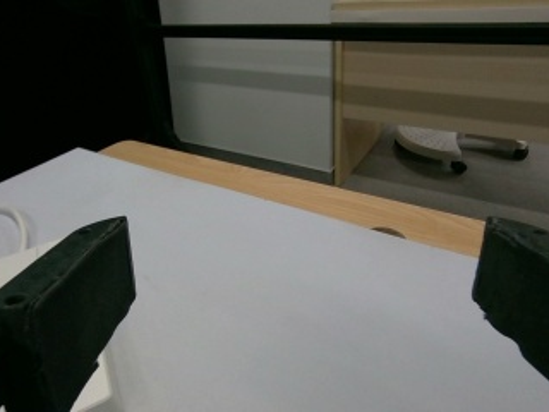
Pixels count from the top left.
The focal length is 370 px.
Is the distance from the camera to the point at (512, 162) smaller than the distance from the camera to the point at (479, 19)?
Answer:
No
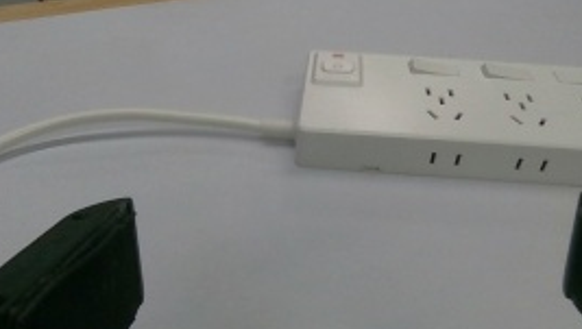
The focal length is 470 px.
Is the distance from the camera to the point at (378, 138) smaller than the distance from the camera to the point at (57, 3)?
Answer:
Yes
